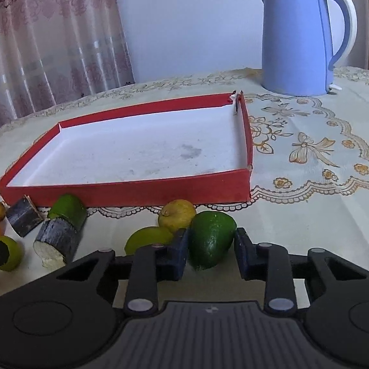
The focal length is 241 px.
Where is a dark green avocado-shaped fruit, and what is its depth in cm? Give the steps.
Location: (211, 239)
Opposite edges: (211, 210), (214, 266)
Span in the image = sqrt((214 - 211)^2 + (266 - 210)^2) = 56 px
Real span ≈ 3.5 cm
Distance from the camera = focal length * real span / span in the image = 241 * 3.5 / 56 = 15.1 cm
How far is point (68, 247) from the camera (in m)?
0.162
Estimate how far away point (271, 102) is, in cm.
39.1
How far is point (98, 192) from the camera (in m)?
0.200
